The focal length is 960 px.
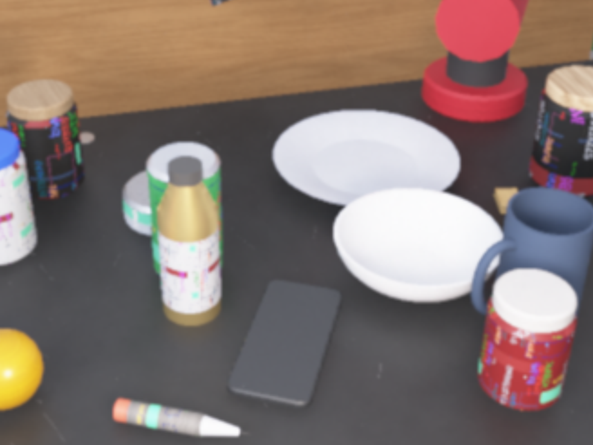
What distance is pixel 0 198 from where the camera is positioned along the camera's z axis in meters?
0.879

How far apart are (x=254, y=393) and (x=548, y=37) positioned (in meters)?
1.047

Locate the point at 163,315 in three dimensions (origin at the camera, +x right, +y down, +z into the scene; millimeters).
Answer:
(-121, 85, 874)

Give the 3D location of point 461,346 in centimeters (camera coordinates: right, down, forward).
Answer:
(14.2, 10.6, 85.2)

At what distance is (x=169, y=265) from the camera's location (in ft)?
2.725

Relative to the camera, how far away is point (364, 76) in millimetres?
1571

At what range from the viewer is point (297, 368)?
0.813 meters

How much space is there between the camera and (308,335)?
0.845m

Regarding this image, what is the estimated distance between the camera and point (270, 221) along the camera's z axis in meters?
0.996

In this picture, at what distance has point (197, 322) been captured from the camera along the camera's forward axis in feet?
2.831

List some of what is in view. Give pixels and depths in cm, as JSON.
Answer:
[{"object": "marker", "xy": [172, 420], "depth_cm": 75.3}, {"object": "jar", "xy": [527, 339], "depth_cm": 74.5}, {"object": "bottle", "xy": [188, 245], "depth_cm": 81.2}, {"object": "phone", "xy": [286, 344], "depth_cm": 83.5}]

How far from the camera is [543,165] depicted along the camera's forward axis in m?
1.034
